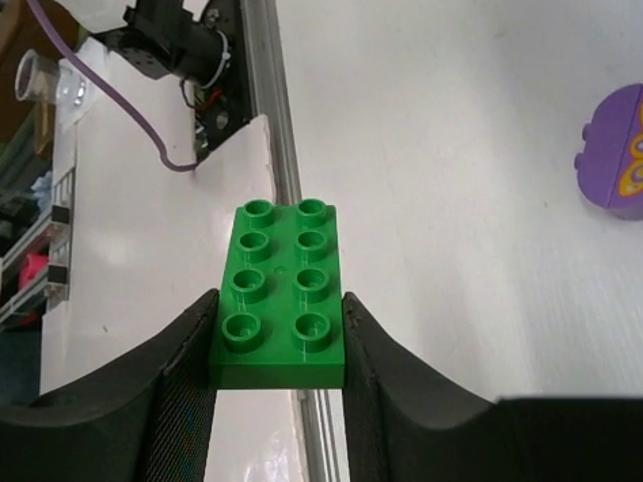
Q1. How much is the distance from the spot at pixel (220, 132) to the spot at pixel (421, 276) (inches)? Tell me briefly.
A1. Straight line: 12.1 inches.

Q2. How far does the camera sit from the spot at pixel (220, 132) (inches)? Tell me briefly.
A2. Its depth is about 22.7 inches.

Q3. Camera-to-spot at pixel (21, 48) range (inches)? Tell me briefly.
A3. 132.7 inches, roughly.

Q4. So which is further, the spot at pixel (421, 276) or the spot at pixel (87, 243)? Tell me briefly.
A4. That's the spot at pixel (87, 243).

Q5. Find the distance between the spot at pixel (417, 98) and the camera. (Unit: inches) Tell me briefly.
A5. Estimated at 15.8 inches.

